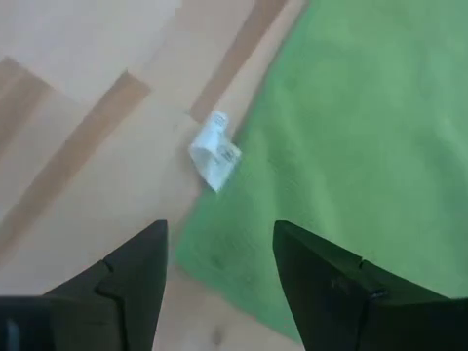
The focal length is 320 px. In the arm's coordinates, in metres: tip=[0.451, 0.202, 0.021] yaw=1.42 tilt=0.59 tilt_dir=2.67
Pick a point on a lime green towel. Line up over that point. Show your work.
Lime green towel: pixel (370, 137)
Spot straight below the gripper: (201, 232)
Offset right in the image: about 0.091 m
Offset up in the image: about 0.048 m
Image right, in the arm's axes = (cos(yaw), sin(yaw)) = (cos(1.42), sin(1.42)) = (0.150, 0.989)
Image up, in the arm's axes = (-sin(yaw), cos(yaw)) = (-0.989, 0.150)
Move = offset right * image right + offset up * image up = 0.091 * (0.150, 0.989) + 0.048 * (-0.989, 0.150) = (-0.034, 0.097) m
Target = tip + move = (0.451, 0.202) + (-0.034, 0.097) = (0.417, 0.299) m
Distance to move = sqrt((-0.034)^2 + 0.097^2) = 0.103 m
Lined up before moving (within 0.02 m)? 0.103 >= 0.02, so no
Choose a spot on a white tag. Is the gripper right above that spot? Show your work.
White tag: pixel (214, 154)
Spot straight below the gripper: (201, 232)
Offset right in the image: about 0.006 m
Offset up in the image: about 0.034 m
Image right, in the arm's axes = (cos(yaw), sin(yaw)) = (cos(1.42), sin(1.42)) = (0.150, 0.989)
Image up, in the arm's axes = (-sin(yaw), cos(yaw)) = (-0.989, 0.150)
Move = offset right * image right + offset up * image up = 0.006 * (0.150, 0.989) + 0.034 * (-0.989, 0.150) = (-0.033, 0.011) m
Target = tip + move = (0.451, 0.202) + (-0.033, 0.011) = (0.418, 0.213) m
Distance to move = sqrt((-0.033)^2 + 0.011^2) = 0.035 m
Lined up (within 0.02 m)? 0.035 >= 0.02, so no
